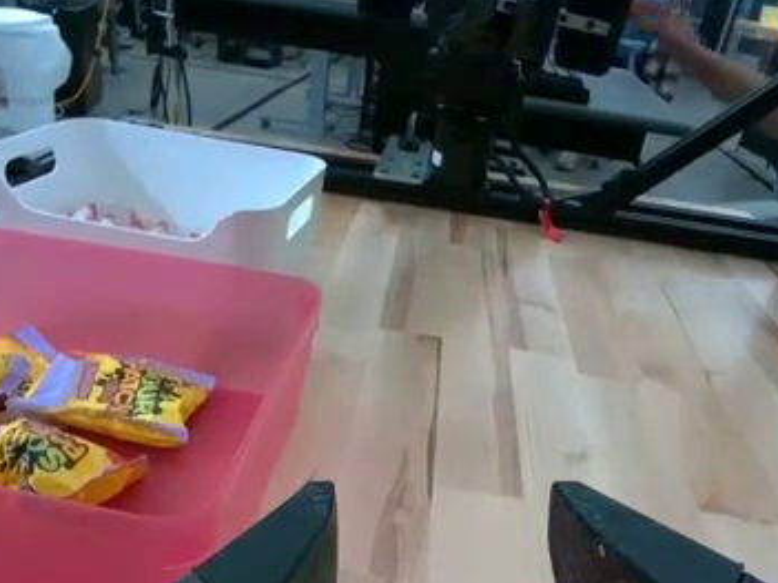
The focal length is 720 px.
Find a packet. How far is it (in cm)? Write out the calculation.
Location: (131, 400)
Opposite edges: (42, 378), (191, 413)
Size in the image = √((191 - 42)² + (413 - 378)²) = 153 px
True size ≈ 7.1 cm
Depth = focal length × true size / size in the image = 720 × 7.1 / 153 = 33.4 cm
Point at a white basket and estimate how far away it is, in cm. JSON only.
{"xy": [229, 189], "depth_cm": 52.9}
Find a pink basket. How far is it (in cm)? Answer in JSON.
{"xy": [60, 564], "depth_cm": 21.9}
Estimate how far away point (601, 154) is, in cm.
100.1
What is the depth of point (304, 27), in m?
1.00
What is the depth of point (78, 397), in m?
0.33
